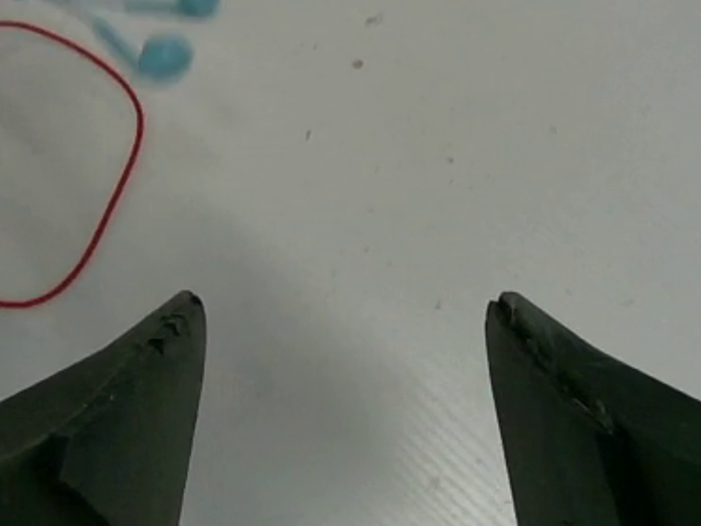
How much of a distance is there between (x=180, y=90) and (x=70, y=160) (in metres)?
0.065

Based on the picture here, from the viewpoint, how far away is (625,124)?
1.230ft

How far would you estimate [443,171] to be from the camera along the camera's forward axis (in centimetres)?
36.8

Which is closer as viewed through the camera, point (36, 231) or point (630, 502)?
point (630, 502)

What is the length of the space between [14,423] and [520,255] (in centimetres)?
30.2

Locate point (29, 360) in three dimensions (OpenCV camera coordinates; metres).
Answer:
(-0.149, 0.045, 0.346)

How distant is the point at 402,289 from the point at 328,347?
44 millimetres

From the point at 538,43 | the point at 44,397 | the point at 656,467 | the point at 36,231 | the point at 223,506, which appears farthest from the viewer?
the point at 538,43

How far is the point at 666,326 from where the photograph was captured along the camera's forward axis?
0.355 metres

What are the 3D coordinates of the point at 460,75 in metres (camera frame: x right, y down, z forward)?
(0.057, -0.098, 0.378)

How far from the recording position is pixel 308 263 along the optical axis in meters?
0.358

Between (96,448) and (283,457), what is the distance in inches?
10.23

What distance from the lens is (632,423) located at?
82 millimetres

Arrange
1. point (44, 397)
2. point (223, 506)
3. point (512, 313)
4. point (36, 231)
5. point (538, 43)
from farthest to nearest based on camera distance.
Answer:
point (538, 43)
point (36, 231)
point (223, 506)
point (512, 313)
point (44, 397)

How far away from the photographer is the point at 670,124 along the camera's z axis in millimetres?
376

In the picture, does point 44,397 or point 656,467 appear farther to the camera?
point 44,397

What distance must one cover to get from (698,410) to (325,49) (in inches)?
12.75

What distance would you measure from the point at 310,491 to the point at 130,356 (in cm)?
24.6

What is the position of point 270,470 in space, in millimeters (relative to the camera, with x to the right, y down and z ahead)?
(-36, 92, 339)

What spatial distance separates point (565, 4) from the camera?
1.273ft

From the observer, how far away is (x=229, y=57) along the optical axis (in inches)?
14.87

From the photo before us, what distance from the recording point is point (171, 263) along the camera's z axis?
0.356m
